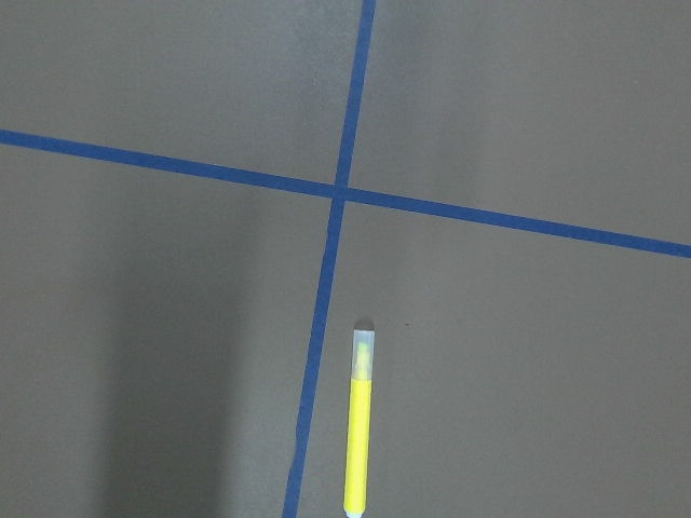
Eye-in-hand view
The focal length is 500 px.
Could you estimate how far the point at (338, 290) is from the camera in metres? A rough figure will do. 0.38
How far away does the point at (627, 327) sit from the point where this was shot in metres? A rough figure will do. 0.39
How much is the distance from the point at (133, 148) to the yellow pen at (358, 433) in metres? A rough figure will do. 0.27
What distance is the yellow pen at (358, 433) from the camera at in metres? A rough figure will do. 0.37
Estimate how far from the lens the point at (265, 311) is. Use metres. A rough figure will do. 0.37
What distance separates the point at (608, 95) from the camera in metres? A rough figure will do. 0.40
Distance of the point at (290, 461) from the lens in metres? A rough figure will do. 0.37
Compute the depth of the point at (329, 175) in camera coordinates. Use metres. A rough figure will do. 0.38
